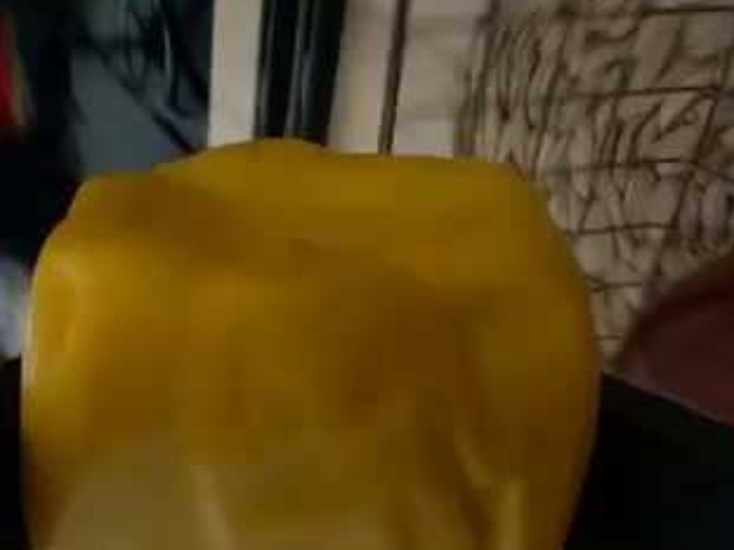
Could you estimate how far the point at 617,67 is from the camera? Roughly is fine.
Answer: 331mm
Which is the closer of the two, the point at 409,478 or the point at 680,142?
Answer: The point at 409,478
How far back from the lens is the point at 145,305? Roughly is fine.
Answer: 78mm
